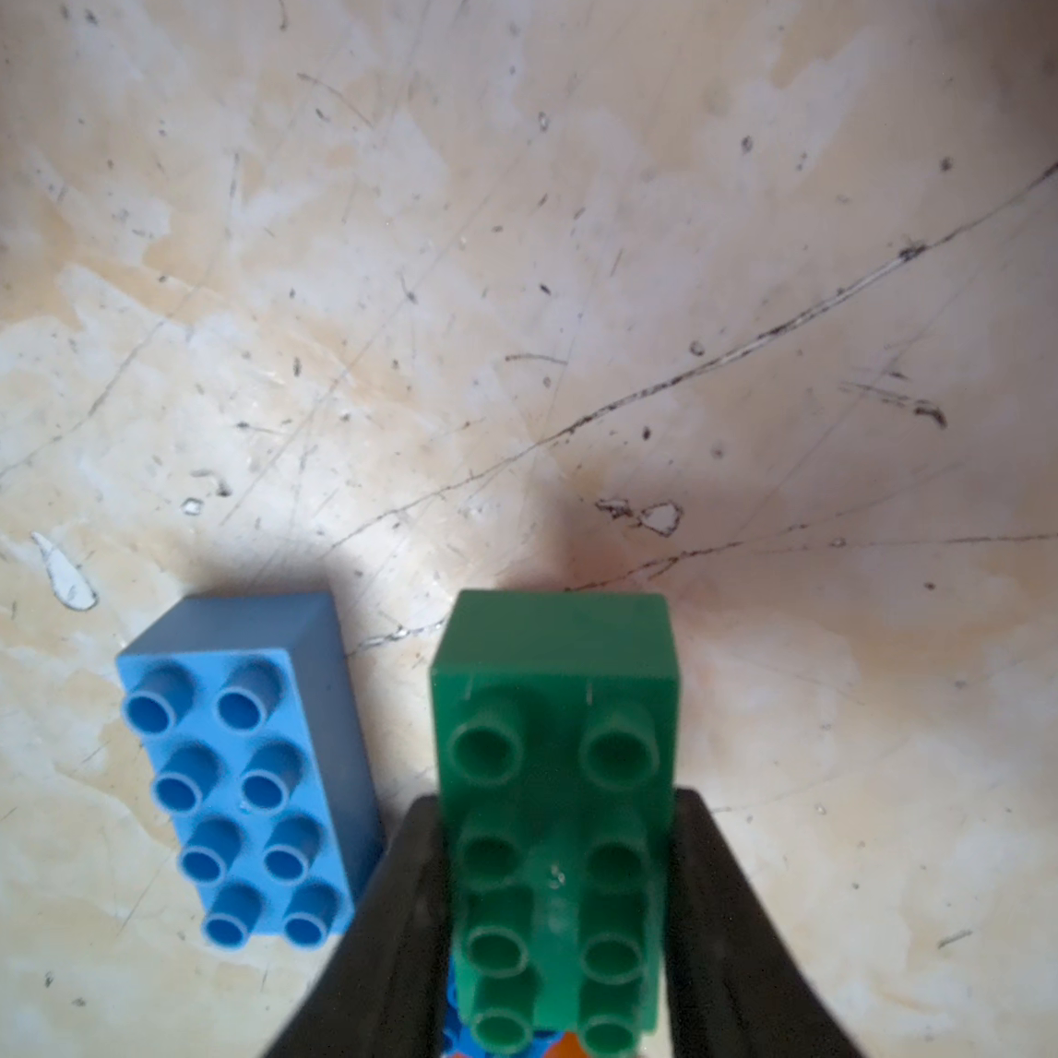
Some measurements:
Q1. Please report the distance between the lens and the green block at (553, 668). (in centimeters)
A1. Somewhere near 7.9 cm.

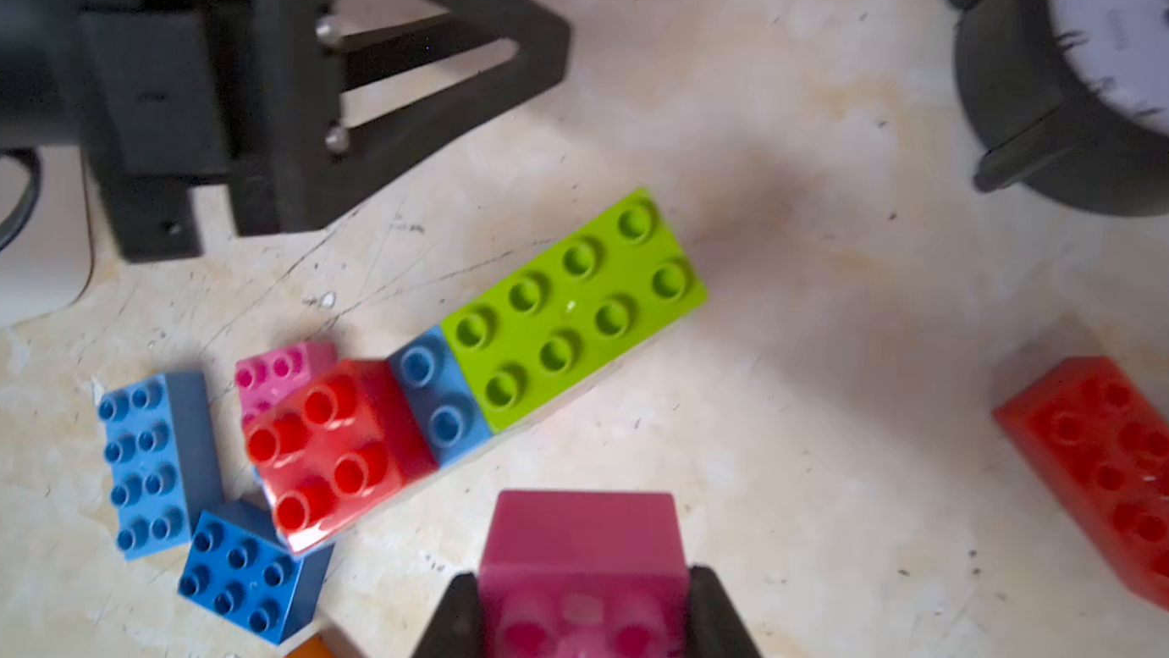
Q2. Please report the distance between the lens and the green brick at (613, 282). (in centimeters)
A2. Somewhere near 14.0 cm.

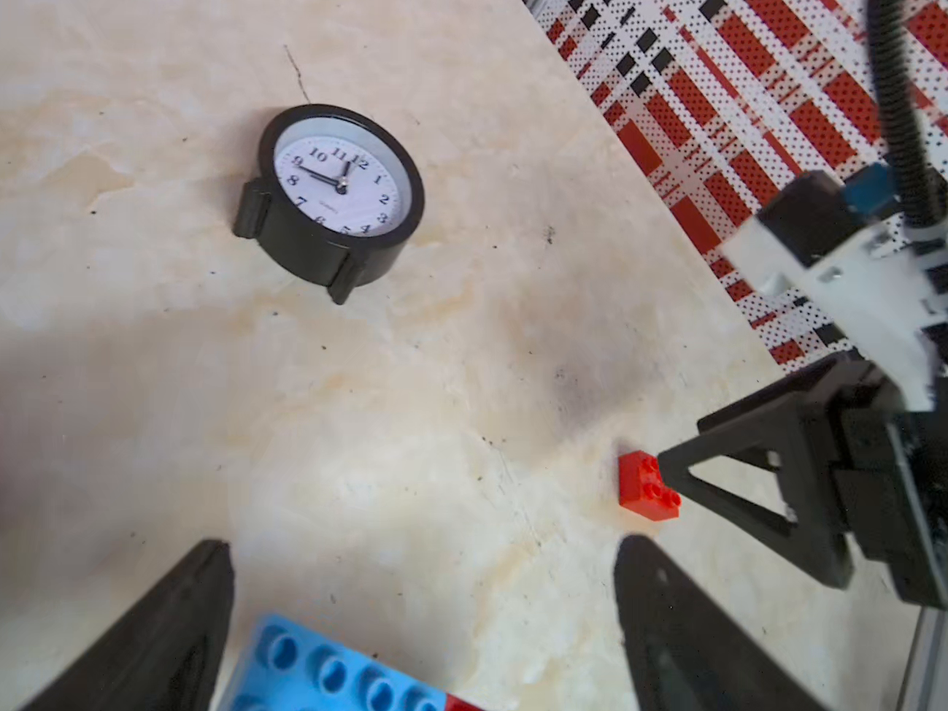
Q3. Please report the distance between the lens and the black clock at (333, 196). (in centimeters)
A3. Somewhere near 30.0 cm.

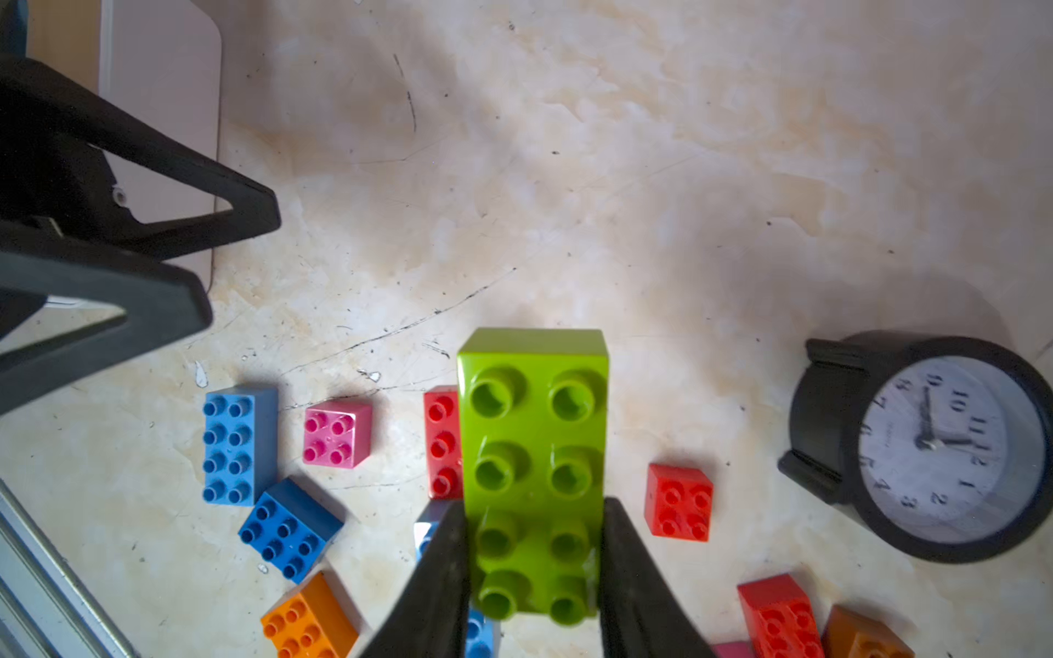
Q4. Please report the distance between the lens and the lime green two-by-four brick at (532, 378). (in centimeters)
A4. Somewhere near 7.7 cm.

